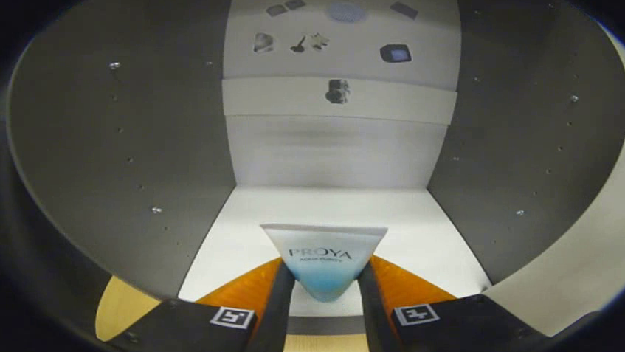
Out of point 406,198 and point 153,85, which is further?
point 406,198

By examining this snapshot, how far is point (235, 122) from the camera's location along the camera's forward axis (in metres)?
0.357

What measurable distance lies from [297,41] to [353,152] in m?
0.218

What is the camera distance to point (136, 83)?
0.500 ft

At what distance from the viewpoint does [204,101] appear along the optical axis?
11.08 inches

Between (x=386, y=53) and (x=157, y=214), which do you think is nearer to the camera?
(x=157, y=214)

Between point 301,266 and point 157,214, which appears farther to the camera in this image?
point 157,214

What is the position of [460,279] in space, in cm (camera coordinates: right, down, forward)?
(18.3, 14.9, 23.4)

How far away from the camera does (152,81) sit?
0.174 metres

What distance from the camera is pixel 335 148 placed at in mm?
386

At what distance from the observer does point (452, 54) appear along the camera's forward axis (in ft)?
0.928

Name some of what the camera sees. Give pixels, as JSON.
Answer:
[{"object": "tube", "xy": [322, 257]}]

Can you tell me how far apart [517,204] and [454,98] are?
224mm

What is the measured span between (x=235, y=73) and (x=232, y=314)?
344mm

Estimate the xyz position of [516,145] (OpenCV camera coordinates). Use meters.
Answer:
(0.222, -0.039, 0.192)

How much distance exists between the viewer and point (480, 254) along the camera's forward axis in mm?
244

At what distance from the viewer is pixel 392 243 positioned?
1.002ft

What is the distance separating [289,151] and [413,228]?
23.9cm
